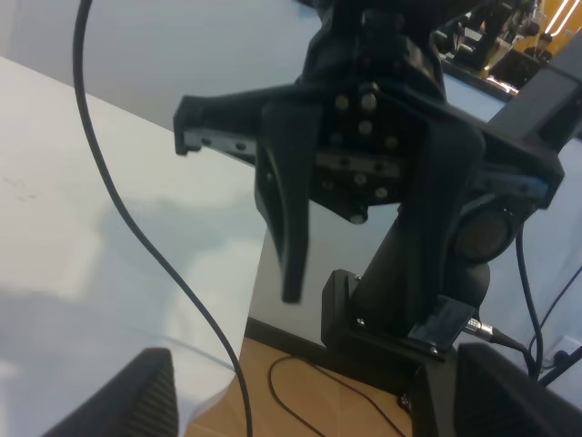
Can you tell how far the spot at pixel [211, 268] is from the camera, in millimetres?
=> ~515 mm.
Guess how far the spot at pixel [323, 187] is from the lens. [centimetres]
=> ~23.7 cm.
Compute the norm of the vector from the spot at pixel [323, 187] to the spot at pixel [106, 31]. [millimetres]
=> ~884 mm.
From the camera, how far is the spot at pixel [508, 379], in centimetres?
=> ~9.5 cm.
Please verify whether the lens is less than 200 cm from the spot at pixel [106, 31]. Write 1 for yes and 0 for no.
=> 1
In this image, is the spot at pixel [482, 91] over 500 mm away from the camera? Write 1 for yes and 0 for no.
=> 1
